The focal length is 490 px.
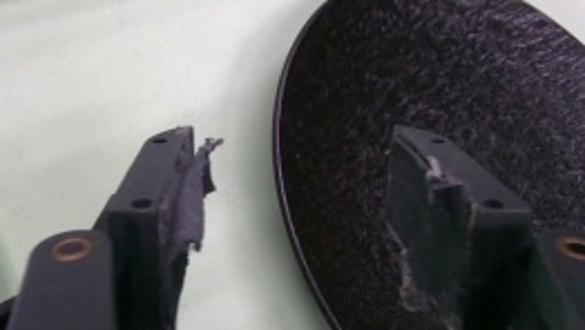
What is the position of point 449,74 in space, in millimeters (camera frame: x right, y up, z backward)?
(75, 44, -237)

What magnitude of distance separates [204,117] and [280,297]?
0.073m

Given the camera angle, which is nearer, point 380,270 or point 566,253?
point 566,253

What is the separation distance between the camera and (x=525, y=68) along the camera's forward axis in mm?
251

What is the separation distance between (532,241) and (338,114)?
0.432 feet

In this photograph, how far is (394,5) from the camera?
0.226 metres

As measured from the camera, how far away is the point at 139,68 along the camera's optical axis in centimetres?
18.3

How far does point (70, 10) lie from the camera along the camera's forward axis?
0.179 meters

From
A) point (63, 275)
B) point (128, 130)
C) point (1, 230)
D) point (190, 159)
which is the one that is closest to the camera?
point (63, 275)

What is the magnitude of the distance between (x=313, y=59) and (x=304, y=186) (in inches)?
2.09

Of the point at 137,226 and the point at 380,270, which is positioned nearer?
the point at 137,226

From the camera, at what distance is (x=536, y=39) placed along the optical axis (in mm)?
254

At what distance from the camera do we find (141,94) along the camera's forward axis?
179 millimetres

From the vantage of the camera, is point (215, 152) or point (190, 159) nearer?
point (190, 159)

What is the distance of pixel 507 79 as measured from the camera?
247 millimetres

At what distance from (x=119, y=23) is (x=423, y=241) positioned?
15.0 centimetres

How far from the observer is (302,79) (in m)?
0.190

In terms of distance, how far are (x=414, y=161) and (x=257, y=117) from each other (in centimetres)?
10.9

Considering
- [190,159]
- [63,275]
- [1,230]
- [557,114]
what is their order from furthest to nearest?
[557,114], [1,230], [190,159], [63,275]

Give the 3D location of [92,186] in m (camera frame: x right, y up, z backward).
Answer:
(-0.068, -0.007, -0.161)

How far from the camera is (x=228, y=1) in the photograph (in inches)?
8.32

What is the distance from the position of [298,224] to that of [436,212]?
9.0cm

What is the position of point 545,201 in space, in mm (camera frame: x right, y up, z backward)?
(119, -17, -239)
